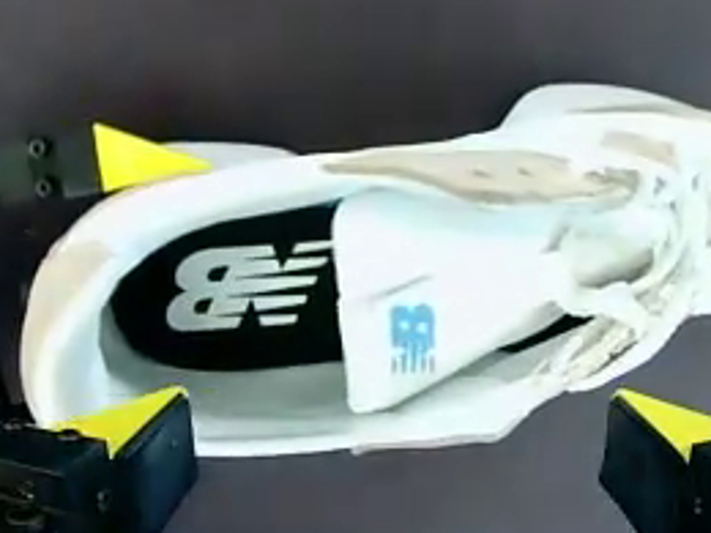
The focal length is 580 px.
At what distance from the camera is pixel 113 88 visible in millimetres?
213

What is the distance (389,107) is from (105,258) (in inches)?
5.41

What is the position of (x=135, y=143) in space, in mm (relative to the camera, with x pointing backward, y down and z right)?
(-164, -36, -68)

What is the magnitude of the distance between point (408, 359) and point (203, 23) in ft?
0.508

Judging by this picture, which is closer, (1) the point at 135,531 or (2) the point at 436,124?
(1) the point at 135,531

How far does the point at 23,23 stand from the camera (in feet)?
0.660

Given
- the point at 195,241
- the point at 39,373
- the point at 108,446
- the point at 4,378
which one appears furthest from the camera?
the point at 4,378

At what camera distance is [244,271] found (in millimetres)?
191

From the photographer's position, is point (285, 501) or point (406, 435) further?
point (285, 501)

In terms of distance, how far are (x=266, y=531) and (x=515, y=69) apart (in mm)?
245

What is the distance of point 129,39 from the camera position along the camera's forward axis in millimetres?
209

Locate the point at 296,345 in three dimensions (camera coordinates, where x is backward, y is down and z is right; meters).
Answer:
(-0.199, 0.028, -0.020)

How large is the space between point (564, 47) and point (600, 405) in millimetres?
176

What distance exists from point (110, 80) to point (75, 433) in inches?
6.72

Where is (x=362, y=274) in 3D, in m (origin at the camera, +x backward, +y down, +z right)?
(-0.144, 0.002, 0.002)

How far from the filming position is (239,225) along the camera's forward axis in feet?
0.612

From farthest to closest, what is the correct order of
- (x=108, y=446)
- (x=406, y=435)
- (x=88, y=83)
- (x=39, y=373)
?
1. (x=88, y=83)
2. (x=406, y=435)
3. (x=39, y=373)
4. (x=108, y=446)

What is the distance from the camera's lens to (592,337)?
16.1 centimetres

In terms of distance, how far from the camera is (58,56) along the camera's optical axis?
0.678ft

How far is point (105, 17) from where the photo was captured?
0.675 feet

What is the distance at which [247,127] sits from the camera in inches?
8.75

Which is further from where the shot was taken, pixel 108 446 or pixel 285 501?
pixel 285 501

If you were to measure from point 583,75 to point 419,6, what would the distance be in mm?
81
